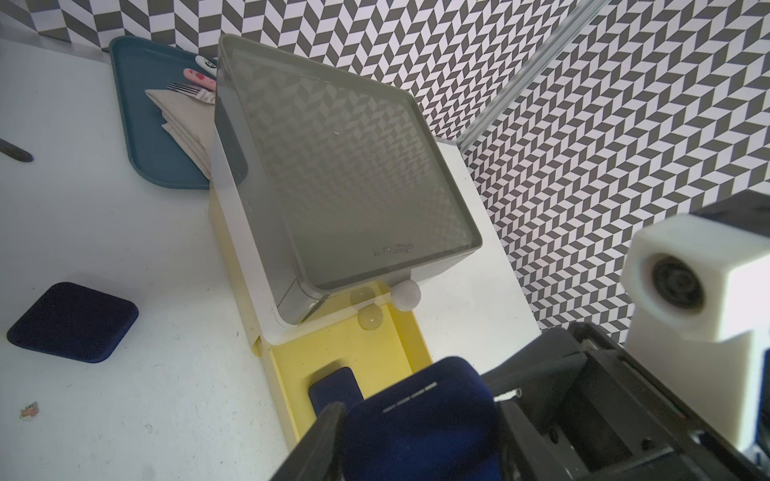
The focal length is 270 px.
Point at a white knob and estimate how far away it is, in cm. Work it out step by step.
Location: (405, 295)
Edges: (392, 301), (420, 290)
Span in pixels = √((420 - 392)² + (301 - 290)²) = 30 px
Physical span ≈ 2.9 cm
Distance = focal length × physical span / span in pixels = 270 × 2.9 / 30 = 26.1 cm
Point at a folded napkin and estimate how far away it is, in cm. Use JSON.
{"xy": [183, 124], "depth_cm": 34.4}
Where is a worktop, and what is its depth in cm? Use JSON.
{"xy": [177, 337], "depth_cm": 28.4}
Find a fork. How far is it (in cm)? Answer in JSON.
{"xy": [183, 88], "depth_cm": 37.1}
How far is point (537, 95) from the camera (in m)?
0.722
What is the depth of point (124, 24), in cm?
34.1
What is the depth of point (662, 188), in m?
0.574
